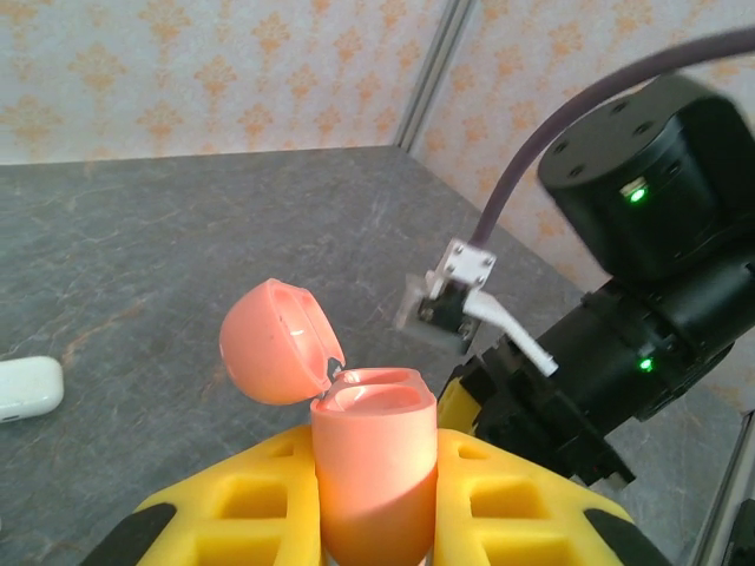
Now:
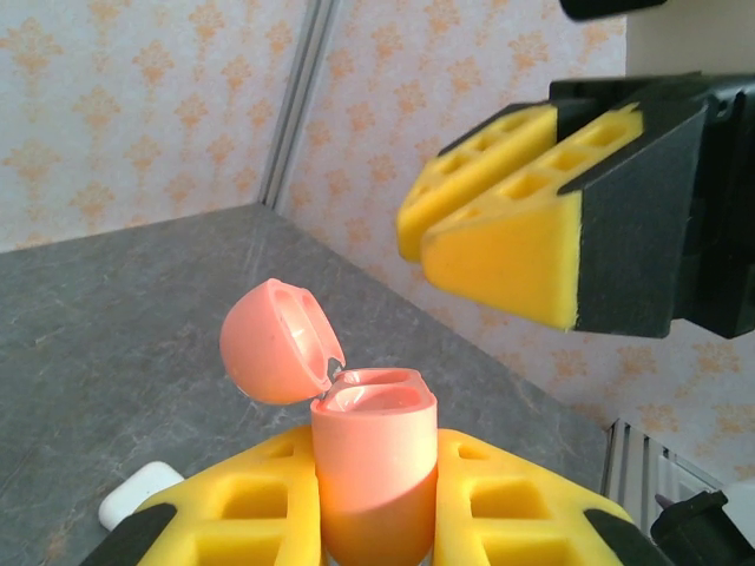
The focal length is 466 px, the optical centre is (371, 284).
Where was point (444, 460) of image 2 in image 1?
on the gripper
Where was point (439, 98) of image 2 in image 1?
[598, 40]
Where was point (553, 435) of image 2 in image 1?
[678, 403]
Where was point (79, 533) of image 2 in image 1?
hidden
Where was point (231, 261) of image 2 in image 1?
[367, 190]
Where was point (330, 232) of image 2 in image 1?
[460, 180]
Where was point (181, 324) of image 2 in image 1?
[321, 233]
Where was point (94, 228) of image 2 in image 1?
[253, 147]
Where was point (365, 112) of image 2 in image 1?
[514, 56]
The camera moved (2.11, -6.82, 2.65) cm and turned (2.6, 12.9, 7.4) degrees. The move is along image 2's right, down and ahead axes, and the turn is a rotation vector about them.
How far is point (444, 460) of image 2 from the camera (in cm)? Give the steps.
Match in image 1: it moves with the camera, so can't triangulate
Estimated depth ~ 7.9 cm
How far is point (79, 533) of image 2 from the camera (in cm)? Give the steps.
Match in image 1: hidden, so can't triangulate
Estimated depth ~ 33.1 cm
